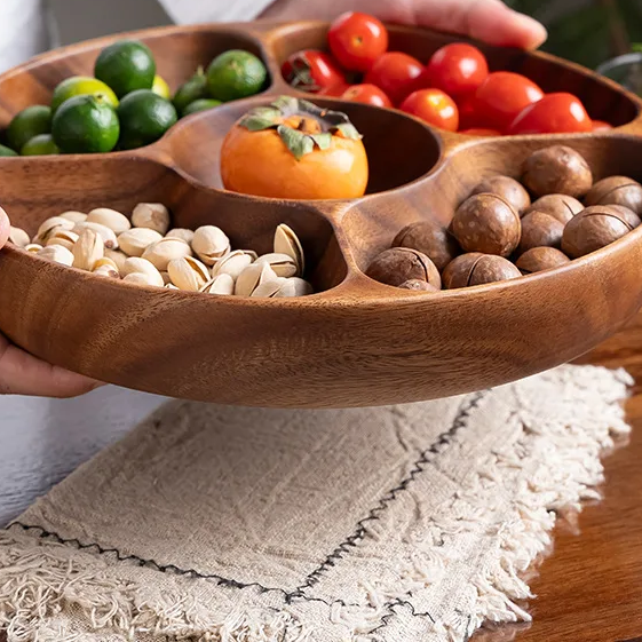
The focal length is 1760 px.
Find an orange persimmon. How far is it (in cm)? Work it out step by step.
Pixel: (294, 153)
Edge pixels: (221, 148), (366, 159)
Span in pixels = √((366 − 221)² + (159 − 148)²) = 145 px
Actual span ≈ 6.0 cm
Depth = focal length × actual span ÷ span in pixels = 1760 × 6.0 ÷ 145 = 72.8 cm
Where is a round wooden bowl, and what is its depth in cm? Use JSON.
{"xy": [331, 234], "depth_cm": 67.2}
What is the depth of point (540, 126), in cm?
76.8
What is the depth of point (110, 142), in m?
0.75
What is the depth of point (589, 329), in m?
0.65
